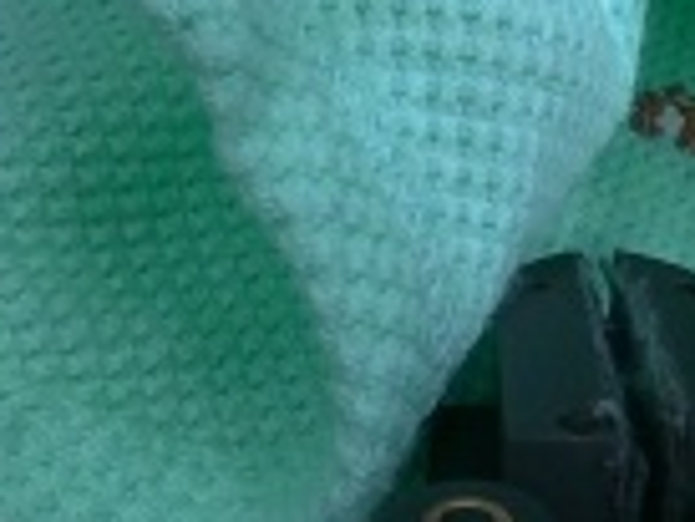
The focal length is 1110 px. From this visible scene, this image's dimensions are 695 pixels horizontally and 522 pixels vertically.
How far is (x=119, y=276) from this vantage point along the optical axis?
85 mm

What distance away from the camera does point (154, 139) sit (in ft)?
0.279

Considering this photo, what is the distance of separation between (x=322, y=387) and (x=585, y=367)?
2.0 cm

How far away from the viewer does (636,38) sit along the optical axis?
0.086 metres

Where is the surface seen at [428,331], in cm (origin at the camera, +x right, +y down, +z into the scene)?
(0.6, 0.5, 8.2)

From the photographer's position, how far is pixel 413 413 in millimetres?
83

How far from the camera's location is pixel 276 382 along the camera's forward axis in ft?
0.281

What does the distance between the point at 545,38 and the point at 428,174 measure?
13 millimetres

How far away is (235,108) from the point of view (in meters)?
0.072

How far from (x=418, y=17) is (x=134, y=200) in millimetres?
26

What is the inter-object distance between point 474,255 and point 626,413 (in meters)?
0.017

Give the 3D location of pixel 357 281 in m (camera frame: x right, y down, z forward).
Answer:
(0.001, 0.001, 0.077)

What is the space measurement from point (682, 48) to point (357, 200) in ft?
0.125

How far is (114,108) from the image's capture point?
0.085 meters

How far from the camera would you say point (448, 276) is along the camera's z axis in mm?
82

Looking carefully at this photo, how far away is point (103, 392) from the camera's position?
85mm

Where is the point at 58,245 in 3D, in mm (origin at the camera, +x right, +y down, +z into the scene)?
(-21, -1, 84)
